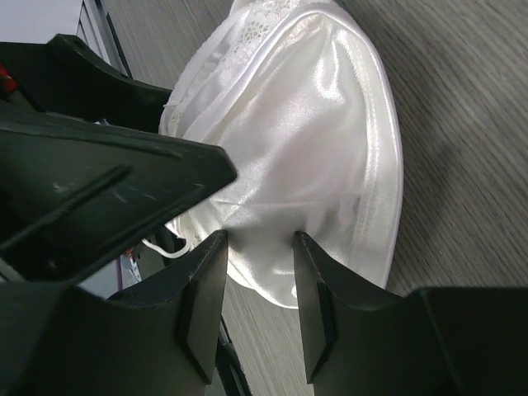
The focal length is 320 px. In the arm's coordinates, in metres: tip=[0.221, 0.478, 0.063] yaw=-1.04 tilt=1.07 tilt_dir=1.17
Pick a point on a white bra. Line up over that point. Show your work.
White bra: at (285, 88)
Where the gripper would land: (259, 236)
Gap right in the picture ~ 0.013 m
Gap up in the picture ~ 0.065 m
Picture right, in the arm's axes = (cos(yaw), sin(yaw)) = (cos(-1.04), sin(-1.04)) = (0.506, -0.862)
Picture up, in the arm's axes = (-sin(yaw), cos(yaw)) = (0.862, 0.506)
Move = gap right * picture right + gap up * picture up = 0.013 * (0.506, -0.862) + 0.065 * (0.862, 0.506) = (0.063, 0.022) m
New position = tip + move = (0.221, 0.478) + (0.063, 0.022) = (0.284, 0.500) m
Length of the move = sqrt(0.063**2 + 0.022**2) = 0.067 m
Lined up already (within 0.02 m)? 0.067 >= 0.02, so no
